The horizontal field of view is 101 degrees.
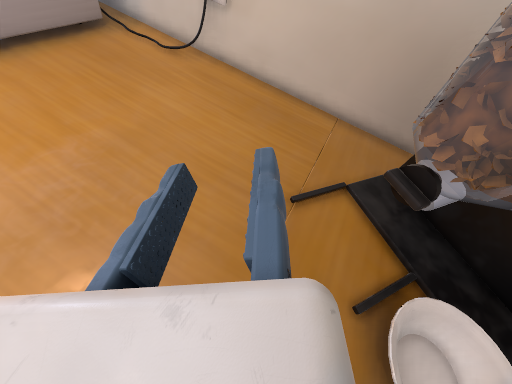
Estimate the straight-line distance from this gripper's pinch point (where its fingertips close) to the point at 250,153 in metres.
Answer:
0.269

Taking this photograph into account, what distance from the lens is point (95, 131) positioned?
1.161 feet

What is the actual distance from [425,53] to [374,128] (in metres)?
0.163

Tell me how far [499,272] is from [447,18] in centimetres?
40.5

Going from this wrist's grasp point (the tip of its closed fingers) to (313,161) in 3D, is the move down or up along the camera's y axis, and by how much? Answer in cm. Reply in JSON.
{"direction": "up", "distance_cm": 4.3}

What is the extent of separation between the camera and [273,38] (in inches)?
19.09

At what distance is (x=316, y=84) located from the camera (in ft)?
1.665

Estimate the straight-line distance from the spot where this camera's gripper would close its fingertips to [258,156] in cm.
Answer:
1.5

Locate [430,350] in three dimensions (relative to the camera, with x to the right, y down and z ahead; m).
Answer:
(0.216, 0.196, 0.261)

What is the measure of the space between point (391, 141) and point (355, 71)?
18.9 centimetres

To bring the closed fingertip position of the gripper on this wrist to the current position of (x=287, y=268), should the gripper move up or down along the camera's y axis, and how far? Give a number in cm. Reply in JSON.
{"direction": "down", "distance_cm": 4.4}

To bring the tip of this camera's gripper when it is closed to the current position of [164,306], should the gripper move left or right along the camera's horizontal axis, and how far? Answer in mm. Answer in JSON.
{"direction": "left", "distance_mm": 25}

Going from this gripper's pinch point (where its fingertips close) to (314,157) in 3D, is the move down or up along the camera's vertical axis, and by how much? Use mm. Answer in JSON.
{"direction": "up", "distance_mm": 52}

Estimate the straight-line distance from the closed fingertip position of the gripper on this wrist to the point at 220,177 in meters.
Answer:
0.225

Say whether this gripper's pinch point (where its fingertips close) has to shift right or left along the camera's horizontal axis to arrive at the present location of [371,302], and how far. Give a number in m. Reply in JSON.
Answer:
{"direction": "right", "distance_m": 0.149}

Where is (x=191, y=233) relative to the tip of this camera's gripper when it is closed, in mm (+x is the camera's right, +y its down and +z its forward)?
(-90, 75, 152)

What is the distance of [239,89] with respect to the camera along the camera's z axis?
518 millimetres

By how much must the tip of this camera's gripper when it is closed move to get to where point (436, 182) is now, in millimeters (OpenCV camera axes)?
(167, 9, 62)

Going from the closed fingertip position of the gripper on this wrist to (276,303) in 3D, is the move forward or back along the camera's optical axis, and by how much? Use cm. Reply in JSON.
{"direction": "back", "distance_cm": 8.7}

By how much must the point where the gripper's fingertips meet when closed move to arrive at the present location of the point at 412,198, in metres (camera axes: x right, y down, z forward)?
(0.149, 0.025, 0.066)
